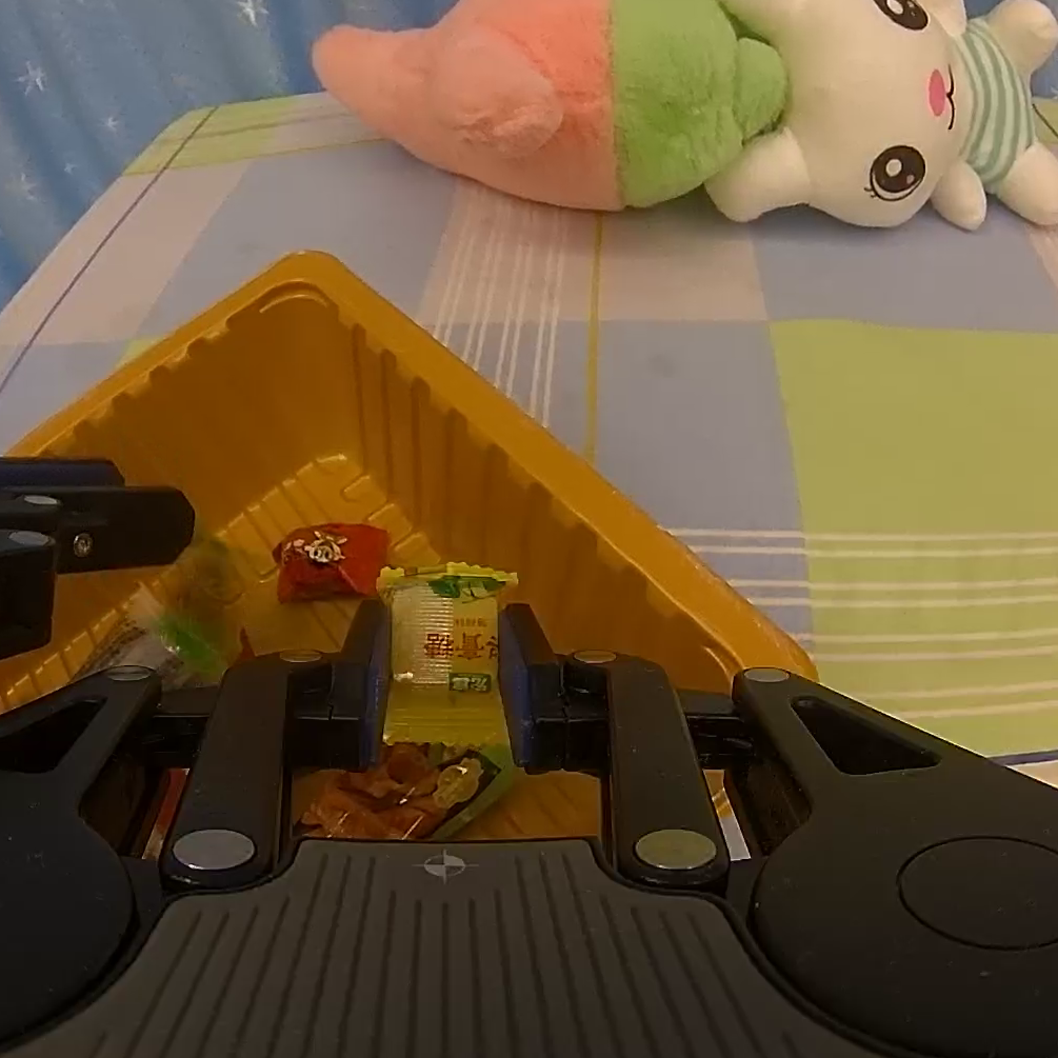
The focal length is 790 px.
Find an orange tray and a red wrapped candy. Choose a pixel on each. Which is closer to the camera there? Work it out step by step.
Orange tray: pixel (467, 431), depth ≈ 20.3 cm
Red wrapped candy: pixel (331, 556), depth ≈ 23.9 cm
Compare the depths: 20.3 < 23.9
Closer to the camera: orange tray
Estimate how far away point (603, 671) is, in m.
0.095
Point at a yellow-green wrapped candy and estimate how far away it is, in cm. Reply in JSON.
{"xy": [445, 641], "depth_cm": 14.0}
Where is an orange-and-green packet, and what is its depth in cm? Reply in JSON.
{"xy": [414, 790], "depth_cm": 18.4}
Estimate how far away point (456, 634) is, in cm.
14.1
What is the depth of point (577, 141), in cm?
28.9
